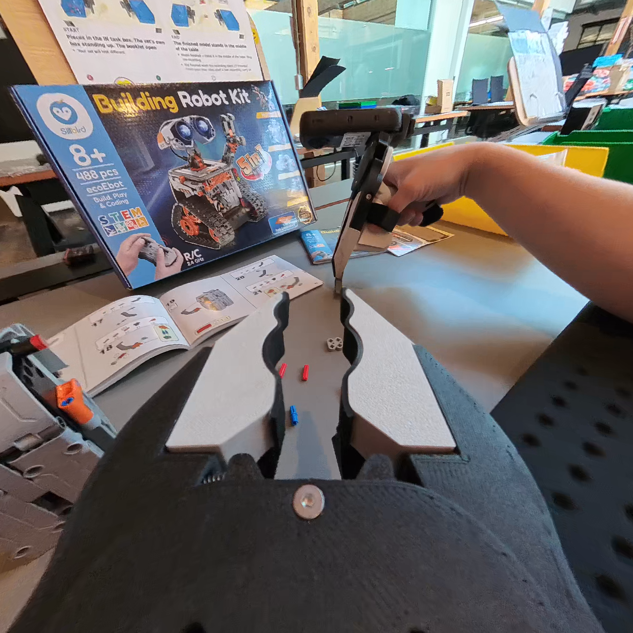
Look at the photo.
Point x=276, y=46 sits 3479 mm from the camera.
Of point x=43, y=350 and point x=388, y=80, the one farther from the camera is point x=388, y=80.
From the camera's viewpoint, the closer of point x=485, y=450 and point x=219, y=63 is point x=485, y=450.
